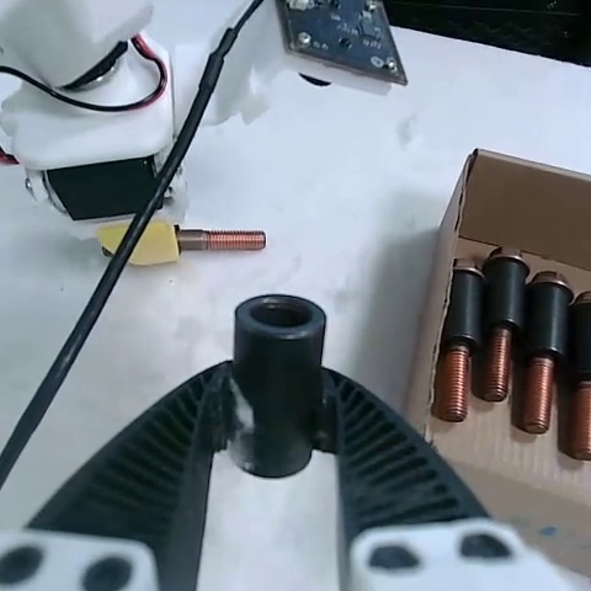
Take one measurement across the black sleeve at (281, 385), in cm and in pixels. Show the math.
Actual size ≈ 2.0 cm
Edges: (233, 384), (322, 387)
Apparent size = √((322 - 233)² + (387 - 384)²) = 89 px
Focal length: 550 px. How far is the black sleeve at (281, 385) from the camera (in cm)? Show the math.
Distance = focal length × actual size / apparent size = 550 × 2.0 / 89 = 12.4 cm
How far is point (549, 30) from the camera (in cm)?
59.7
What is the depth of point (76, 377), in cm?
21.9
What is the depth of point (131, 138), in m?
0.17
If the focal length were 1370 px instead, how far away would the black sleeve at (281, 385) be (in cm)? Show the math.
Distance = focal length × actual size / apparent size = 1370 × 2.0 / 89 = 30.8 cm
